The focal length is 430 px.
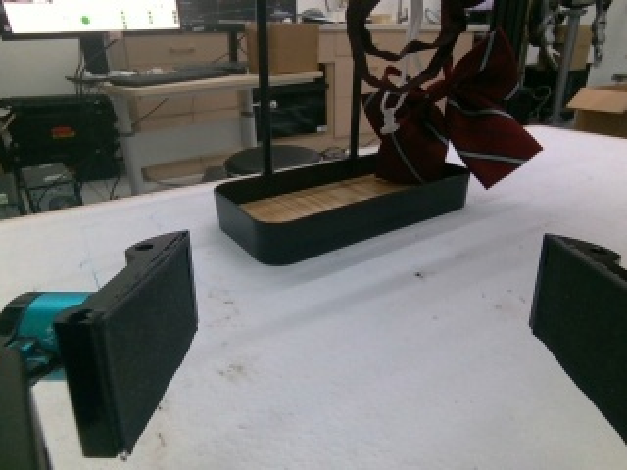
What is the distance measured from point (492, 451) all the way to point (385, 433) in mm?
37

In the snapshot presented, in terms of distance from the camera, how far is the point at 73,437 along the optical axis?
0.154 meters

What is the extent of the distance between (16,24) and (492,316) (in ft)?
5.057

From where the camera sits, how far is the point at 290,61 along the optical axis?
157.5 cm

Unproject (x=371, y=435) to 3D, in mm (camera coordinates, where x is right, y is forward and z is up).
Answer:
(21, 154, -73)

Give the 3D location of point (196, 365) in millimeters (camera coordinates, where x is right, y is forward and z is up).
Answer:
(-52, 191, -58)

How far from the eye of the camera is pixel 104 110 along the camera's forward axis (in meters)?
1.938

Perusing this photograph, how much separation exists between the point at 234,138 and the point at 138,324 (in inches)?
80.98

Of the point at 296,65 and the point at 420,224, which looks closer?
the point at 420,224

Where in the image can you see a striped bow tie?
(469, 112)

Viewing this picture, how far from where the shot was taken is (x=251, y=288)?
0.822 ft

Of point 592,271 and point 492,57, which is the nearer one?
point 592,271

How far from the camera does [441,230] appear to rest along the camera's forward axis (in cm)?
32.1

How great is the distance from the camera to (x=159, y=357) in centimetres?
7.8

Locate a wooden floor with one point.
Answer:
[312, 202]

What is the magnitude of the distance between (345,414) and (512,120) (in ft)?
0.976

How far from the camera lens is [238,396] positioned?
0.173m

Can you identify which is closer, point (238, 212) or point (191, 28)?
point (238, 212)

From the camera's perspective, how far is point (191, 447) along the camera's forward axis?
0.496ft
